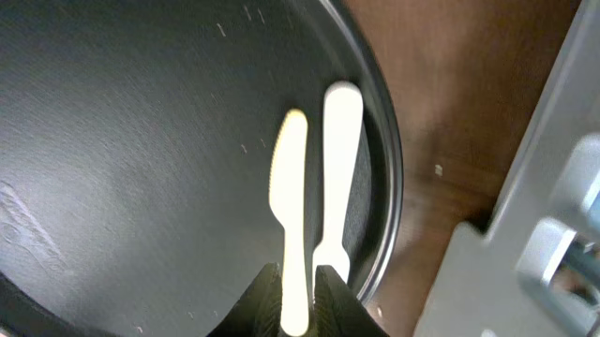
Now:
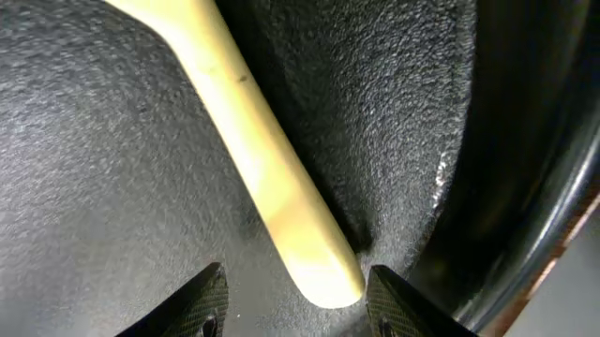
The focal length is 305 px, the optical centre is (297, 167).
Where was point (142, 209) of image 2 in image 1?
[258, 263]
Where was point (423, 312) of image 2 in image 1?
on the gripper
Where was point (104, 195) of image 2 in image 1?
[246, 254]
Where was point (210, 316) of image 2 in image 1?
on the gripper
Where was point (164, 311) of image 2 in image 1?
on the gripper
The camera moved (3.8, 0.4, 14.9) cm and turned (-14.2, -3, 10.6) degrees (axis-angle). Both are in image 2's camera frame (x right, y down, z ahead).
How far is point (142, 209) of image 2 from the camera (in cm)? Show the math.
Match in image 1: (258, 263)
Lens distortion: small
With the camera's turn undone = (258, 263) rotated by (14.2, 3, -10.6) degrees = (286, 188)
Parallax in x = 286 - 142 = 144 px
Pixels from centre = 286 - 297 = -11 px
Depth = (focal length * move right - pixels from centre * move ahead) / parallax = (305 * 3.8 - (-11) * 14.9) / 144 = (1159 - (-163.9)) / 144 = 1322.9 / 144 = 9.2 cm
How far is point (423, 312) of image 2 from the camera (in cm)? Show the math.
Match in image 1: it moves with the camera, so can't triangulate
Depth by eye ~ 6.3 cm
